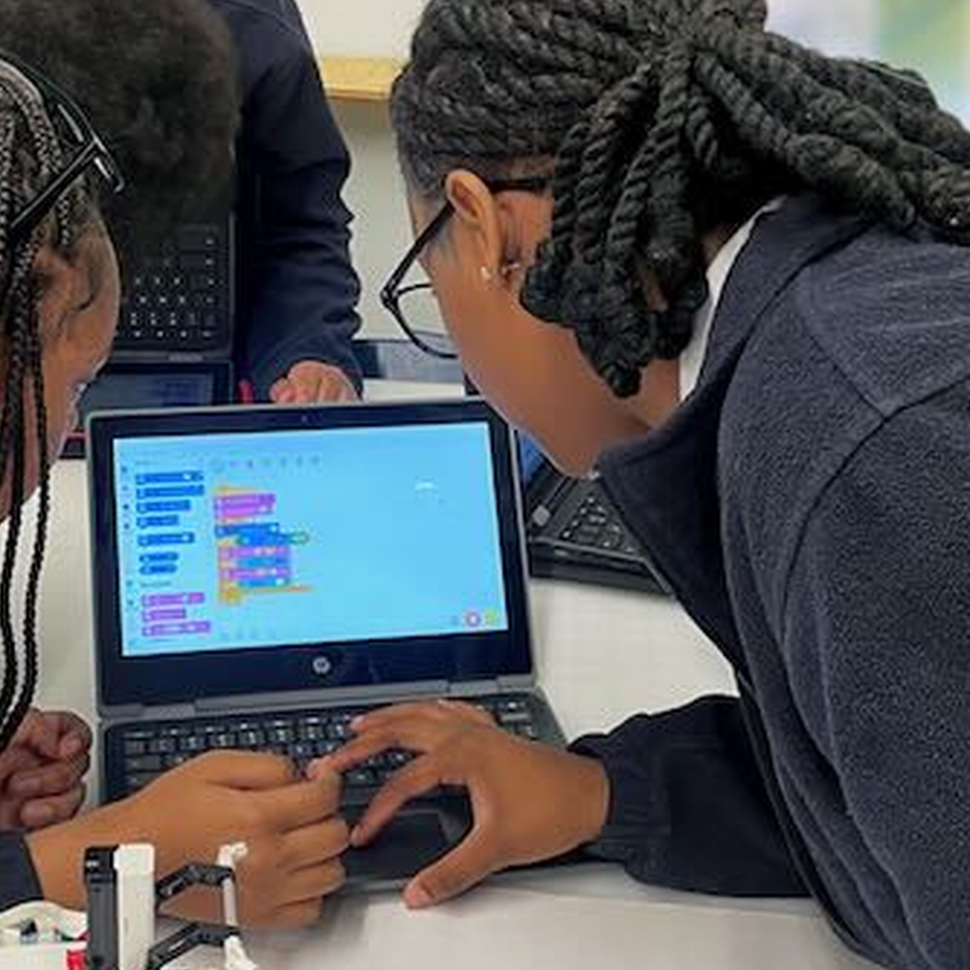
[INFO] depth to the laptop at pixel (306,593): 160.1 cm
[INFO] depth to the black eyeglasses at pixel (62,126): 138.0 cm
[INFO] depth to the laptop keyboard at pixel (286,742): 154.9 cm
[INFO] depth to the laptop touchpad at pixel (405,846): 143.4 cm
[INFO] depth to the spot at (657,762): 147.6 cm
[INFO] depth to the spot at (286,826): 140.5 cm
